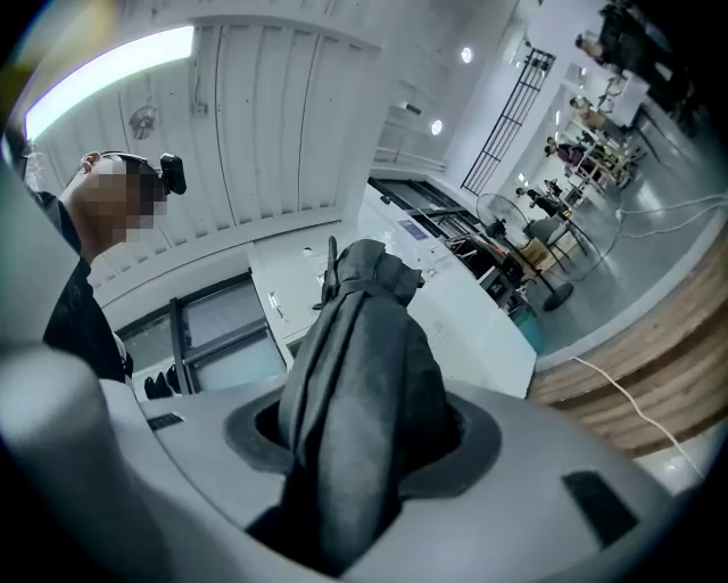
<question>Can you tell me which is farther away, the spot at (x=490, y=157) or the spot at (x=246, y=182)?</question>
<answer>the spot at (x=490, y=157)</answer>
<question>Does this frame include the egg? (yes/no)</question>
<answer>no</answer>
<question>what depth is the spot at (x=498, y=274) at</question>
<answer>5.5 ft</answer>
